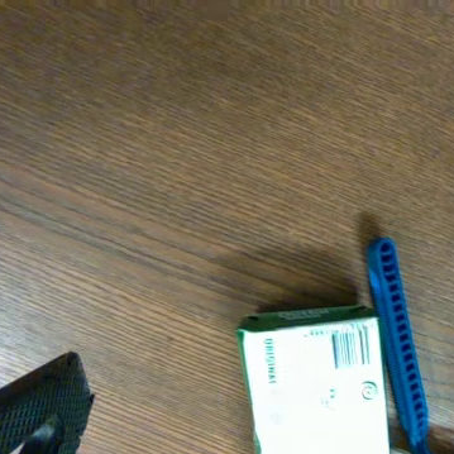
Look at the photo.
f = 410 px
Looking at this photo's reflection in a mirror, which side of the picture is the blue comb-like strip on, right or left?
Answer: left
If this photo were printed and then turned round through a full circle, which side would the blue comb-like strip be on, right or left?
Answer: right
